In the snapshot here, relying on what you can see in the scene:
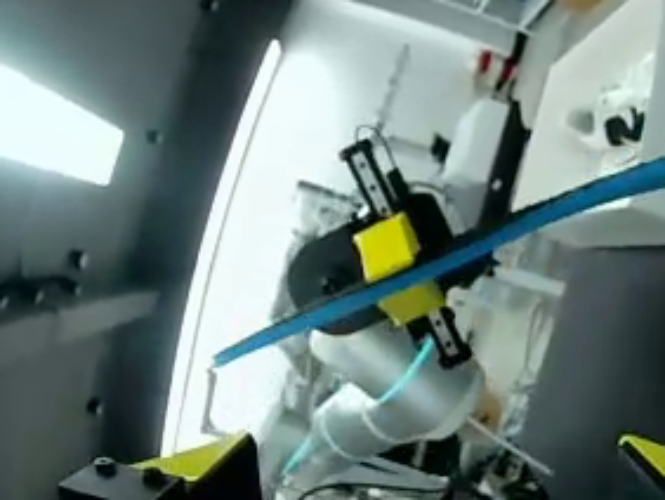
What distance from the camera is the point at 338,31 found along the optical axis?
479.5 cm

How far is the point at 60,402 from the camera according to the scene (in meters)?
4.067

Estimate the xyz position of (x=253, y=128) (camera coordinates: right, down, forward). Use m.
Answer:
(-0.819, -1.204, 4.880)

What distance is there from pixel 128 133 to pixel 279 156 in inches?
59.62

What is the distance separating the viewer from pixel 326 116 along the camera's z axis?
4812 millimetres

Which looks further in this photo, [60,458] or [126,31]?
[60,458]

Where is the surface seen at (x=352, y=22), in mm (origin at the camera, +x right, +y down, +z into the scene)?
(123, -2340, 4786)

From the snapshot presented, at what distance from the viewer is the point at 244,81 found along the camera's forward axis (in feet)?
15.953

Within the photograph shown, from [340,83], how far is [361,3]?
89.9cm

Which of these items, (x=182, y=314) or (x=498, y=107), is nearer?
(x=498, y=107)

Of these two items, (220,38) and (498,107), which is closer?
(498,107)

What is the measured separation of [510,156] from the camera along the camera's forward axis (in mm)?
1634

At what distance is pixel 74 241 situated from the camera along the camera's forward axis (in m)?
3.810

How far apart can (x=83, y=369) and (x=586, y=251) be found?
484.9cm

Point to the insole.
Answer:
[602, 196]

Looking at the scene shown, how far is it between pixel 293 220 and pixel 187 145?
3541 millimetres

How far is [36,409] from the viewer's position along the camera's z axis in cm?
367.5

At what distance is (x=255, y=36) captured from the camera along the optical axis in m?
4.825
